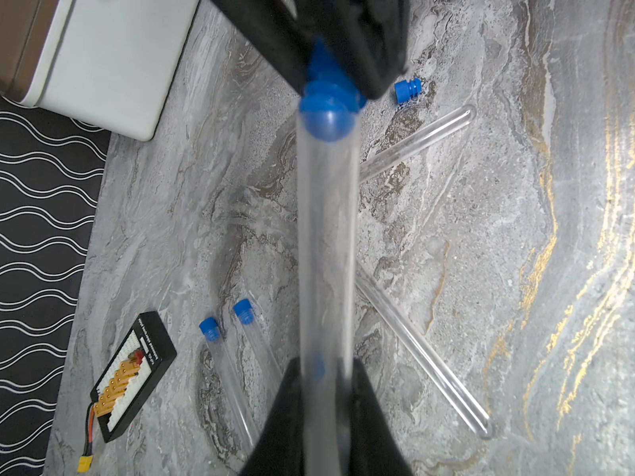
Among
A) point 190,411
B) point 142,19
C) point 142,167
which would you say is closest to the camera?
point 190,411

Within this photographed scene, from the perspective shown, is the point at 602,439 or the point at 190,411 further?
the point at 190,411

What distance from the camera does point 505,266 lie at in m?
0.177

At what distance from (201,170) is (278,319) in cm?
20.7

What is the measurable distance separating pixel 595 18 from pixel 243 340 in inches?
14.70

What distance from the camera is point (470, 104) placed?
0.621 ft

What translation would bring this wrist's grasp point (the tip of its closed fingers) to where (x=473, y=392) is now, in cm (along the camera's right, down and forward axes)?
(10.1, 5.3, 8.4)

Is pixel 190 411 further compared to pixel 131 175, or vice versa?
pixel 131 175

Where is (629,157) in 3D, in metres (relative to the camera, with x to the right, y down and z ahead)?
(0.191, -0.046, 0.150)

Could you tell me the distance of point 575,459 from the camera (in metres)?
0.154

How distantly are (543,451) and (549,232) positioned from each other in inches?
4.95

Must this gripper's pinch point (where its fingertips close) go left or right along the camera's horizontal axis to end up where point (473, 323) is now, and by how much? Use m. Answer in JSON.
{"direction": "right", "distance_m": 0.104}

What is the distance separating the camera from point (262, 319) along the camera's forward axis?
0.276 metres

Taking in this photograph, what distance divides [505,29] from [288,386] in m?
0.265

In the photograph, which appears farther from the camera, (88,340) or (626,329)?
(88,340)

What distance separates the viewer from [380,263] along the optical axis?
221mm

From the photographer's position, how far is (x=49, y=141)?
1.481 feet

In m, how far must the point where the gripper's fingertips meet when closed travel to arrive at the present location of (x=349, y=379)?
0.028

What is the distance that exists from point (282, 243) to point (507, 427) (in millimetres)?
217

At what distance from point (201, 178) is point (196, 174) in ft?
0.043

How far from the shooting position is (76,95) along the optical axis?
0.319m

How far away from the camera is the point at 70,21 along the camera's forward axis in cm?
29.0

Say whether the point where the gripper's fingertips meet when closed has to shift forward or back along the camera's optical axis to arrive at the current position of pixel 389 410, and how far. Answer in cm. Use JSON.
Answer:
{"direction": "forward", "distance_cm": 11.0}

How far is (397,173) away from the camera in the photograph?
0.220 metres

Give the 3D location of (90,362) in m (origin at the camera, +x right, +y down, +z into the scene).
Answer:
(-0.335, 0.173, 0.424)

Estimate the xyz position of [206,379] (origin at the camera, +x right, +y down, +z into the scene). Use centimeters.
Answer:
(-12.0, 14.3, 30.5)

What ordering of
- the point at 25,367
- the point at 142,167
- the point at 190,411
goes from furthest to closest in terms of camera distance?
the point at 25,367 → the point at 142,167 → the point at 190,411
